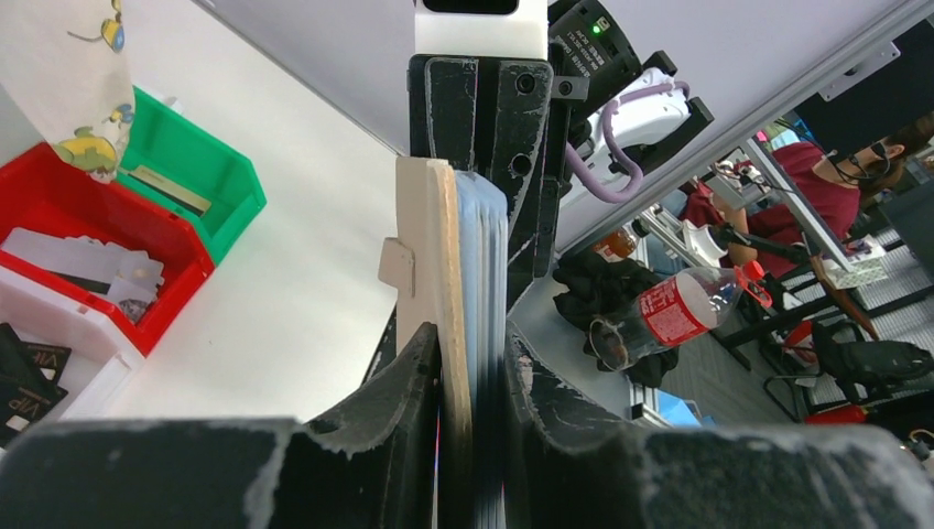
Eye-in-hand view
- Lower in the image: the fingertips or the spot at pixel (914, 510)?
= the spot at pixel (914, 510)
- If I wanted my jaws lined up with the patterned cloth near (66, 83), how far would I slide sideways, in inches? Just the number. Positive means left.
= 10.7
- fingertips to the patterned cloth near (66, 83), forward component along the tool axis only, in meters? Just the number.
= 0.217
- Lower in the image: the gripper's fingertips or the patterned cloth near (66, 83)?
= the gripper's fingertips
